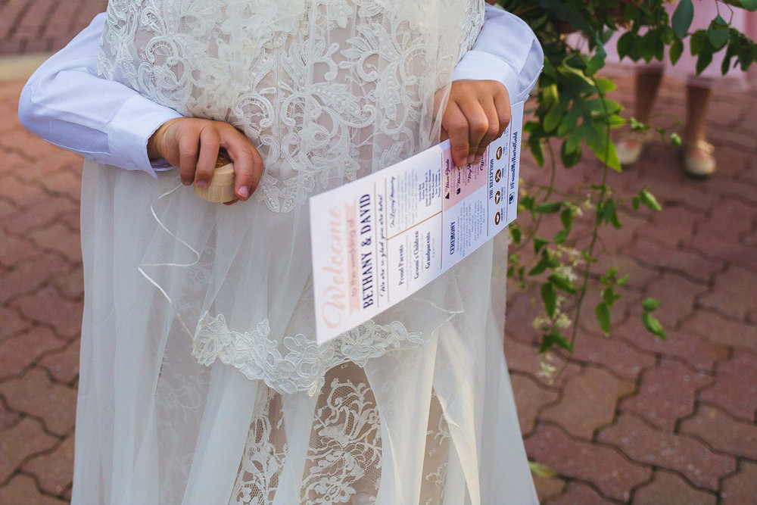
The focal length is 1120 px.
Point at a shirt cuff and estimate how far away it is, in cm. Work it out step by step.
Pixel: (137, 133)
Edges: (130, 169), (144, 97)
Span in the image = √((144 - 130)² + (169 - 97)²) = 73 px
True span ≈ 5.8 cm
Depth = focal length × true span / span in the image = 1120 × 5.8 / 73 = 89.0 cm
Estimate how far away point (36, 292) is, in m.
1.969
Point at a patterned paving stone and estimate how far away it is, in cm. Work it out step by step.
Pixel: (667, 451)
Edges: (605, 428), (729, 472)
Span in the image = √((729 - 605)² + (472 - 428)²) = 132 px
True span ≈ 18.6 cm
Depth = focal length × true span / span in the image = 1120 × 18.6 / 132 = 157.8 cm
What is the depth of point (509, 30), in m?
0.973
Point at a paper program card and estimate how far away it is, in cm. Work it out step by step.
Pixel: (407, 228)
Edges: (314, 294), (518, 148)
Span in the image = √((518 - 314)² + (294 - 148)²) = 251 px
True span ≈ 18.3 cm
Depth = focal length × true span / span in the image = 1120 × 18.3 / 251 = 81.7 cm
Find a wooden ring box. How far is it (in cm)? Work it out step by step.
Pixel: (219, 182)
Edges: (212, 202), (228, 159)
Span in the image = √((228 - 212)² + (202 - 159)²) = 46 px
True span ≈ 3.5 cm
Depth = focal length × true span / span in the image = 1120 × 3.5 / 46 = 85.2 cm
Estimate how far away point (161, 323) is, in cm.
97.1
